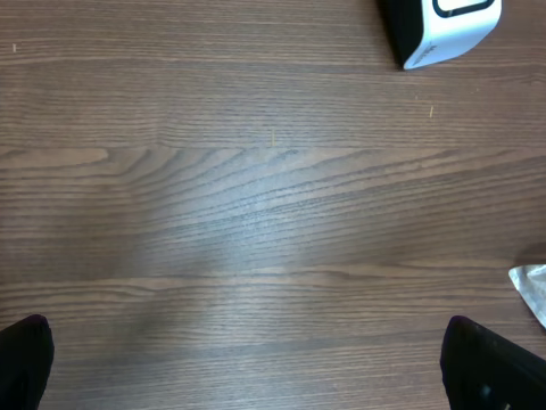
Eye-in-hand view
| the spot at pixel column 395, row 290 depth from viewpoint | 15.6 in. |
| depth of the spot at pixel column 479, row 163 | 17.1 in. |
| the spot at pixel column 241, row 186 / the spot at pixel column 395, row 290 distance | 7.7 in. |
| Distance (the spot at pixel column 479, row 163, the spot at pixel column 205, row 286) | 13.1 in. |
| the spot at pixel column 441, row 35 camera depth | 14.5 in. |
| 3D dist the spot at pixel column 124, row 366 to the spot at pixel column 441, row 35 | 17.0 in. |
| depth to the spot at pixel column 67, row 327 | 12.5 in. |
